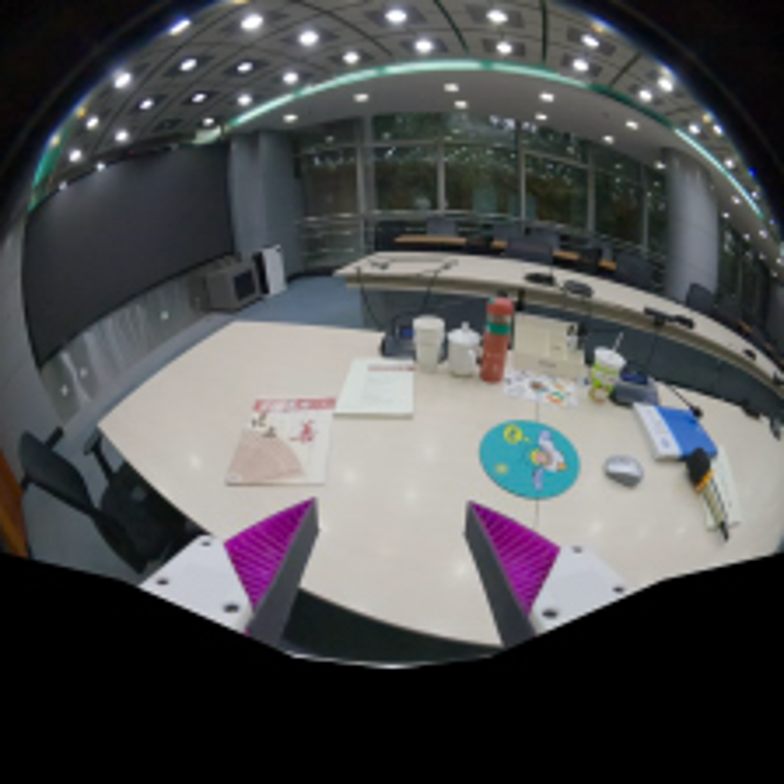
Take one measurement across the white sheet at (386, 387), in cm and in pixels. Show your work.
Actual size ≈ 17.4 cm
Edges: (345, 385), (412, 389)
Apparent size = √((412 - 345)² + (389 - 385)²) = 67 px
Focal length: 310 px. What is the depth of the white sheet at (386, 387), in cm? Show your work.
Distance = focal length × actual size / apparent size = 310 × 17.4 / 67 = 80.5 cm
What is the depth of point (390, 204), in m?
4.665
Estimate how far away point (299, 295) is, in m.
4.130
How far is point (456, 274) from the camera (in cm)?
183.9
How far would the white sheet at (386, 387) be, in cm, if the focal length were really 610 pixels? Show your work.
Distance = focal length × actual size / apparent size = 610 × 17.4 / 67 = 158.4 cm
